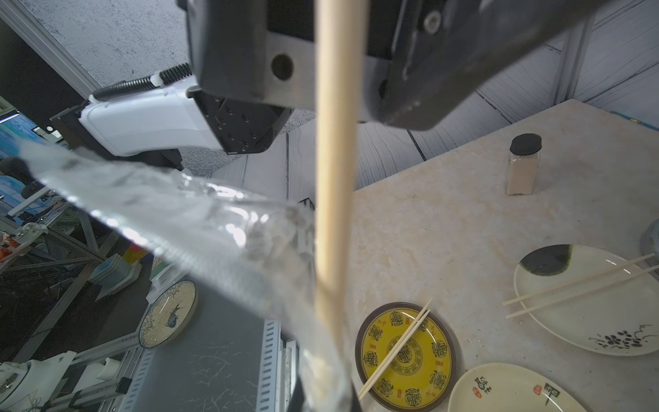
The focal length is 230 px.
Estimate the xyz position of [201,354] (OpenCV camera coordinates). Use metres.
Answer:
(-0.279, 0.286, 0.522)

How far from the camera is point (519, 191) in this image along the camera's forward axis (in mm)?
451

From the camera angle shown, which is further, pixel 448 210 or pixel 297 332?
pixel 448 210

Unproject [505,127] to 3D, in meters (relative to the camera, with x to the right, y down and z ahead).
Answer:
(0.458, -0.215, 0.586)

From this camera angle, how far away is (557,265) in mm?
352

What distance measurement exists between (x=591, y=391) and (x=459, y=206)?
1.025 feet

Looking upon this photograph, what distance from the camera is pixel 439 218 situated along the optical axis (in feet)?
1.638

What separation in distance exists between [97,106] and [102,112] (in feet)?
0.041

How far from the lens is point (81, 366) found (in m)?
0.649

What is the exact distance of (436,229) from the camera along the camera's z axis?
1.594 ft

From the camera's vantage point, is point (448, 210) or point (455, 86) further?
point (448, 210)

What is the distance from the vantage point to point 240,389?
438mm

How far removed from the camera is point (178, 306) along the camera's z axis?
2.083 ft

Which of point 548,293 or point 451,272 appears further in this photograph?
point 451,272

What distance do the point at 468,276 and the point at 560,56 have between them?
54.3 cm

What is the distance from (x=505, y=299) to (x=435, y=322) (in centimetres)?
11.2

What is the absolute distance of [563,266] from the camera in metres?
0.349
